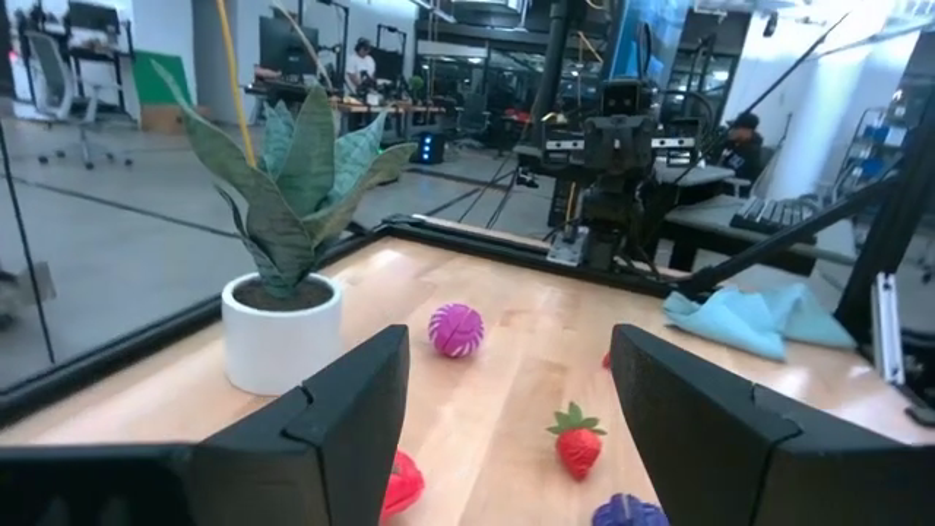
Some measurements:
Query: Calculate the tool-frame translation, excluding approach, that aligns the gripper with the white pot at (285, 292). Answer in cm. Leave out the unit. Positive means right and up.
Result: [-16, -10]
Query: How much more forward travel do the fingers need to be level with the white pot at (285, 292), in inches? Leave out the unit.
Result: 10
